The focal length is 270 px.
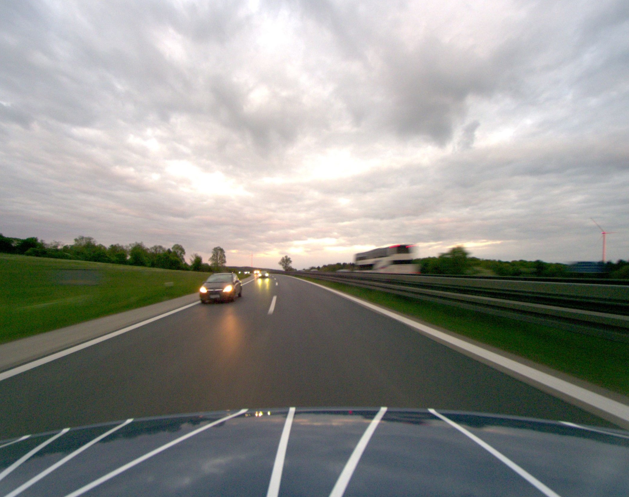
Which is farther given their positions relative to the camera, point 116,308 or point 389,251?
point 389,251

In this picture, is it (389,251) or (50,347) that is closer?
(50,347)

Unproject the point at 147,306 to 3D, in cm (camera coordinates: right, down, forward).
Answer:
(-815, 283, 1234)

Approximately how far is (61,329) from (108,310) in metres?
2.75

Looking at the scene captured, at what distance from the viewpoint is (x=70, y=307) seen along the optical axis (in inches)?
386

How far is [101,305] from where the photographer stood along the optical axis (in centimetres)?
1184

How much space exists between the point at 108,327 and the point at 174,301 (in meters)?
7.28

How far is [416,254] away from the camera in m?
26.8

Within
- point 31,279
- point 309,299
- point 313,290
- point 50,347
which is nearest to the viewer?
point 50,347

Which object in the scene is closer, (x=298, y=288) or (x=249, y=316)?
(x=249, y=316)

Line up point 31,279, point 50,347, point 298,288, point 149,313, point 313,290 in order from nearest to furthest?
point 50,347 → point 149,313 → point 313,290 → point 298,288 → point 31,279

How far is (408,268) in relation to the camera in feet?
87.3

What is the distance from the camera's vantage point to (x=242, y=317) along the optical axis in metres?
9.23

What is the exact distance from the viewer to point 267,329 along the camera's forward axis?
288 inches

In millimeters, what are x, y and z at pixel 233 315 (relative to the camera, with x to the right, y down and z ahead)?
(-3067, 2504, 9745)

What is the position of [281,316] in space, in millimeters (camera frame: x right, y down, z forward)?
(-1191, 2403, 9257)

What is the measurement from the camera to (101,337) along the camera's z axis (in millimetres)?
6754

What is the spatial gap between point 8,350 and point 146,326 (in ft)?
10.0

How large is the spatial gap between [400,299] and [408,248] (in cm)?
1664

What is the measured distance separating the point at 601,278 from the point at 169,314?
86.5ft

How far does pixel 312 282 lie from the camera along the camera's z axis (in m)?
30.0

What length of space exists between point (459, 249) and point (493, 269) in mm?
4325

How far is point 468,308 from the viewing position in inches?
253
